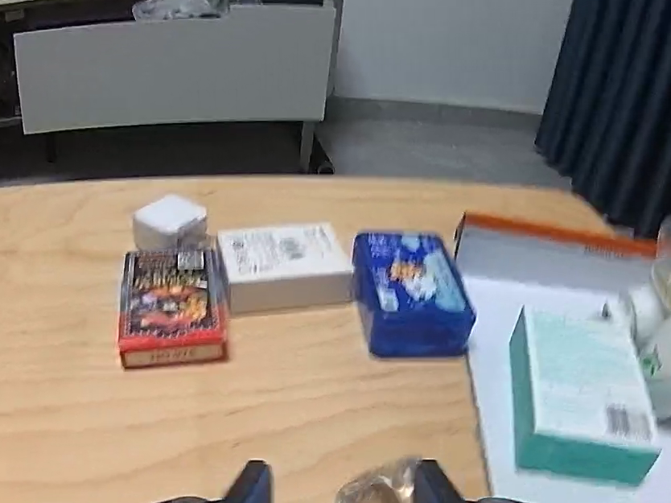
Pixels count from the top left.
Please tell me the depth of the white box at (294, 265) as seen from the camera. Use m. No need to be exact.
0.35m
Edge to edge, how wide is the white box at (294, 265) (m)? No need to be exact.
0.08m
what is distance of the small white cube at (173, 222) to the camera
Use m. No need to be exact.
0.38m
